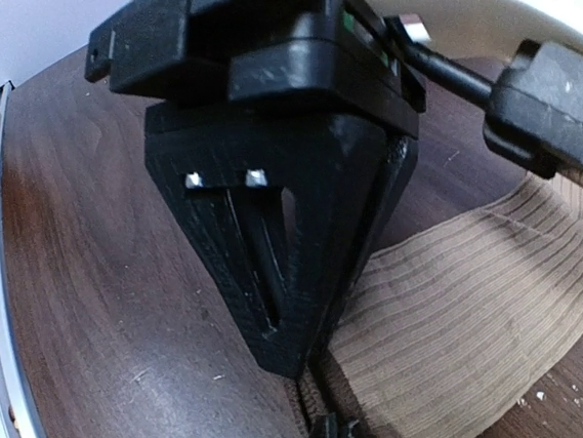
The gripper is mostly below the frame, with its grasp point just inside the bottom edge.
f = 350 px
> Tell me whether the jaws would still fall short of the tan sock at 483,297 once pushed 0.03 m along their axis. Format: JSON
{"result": true}
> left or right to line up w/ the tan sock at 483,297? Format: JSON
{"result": "right"}
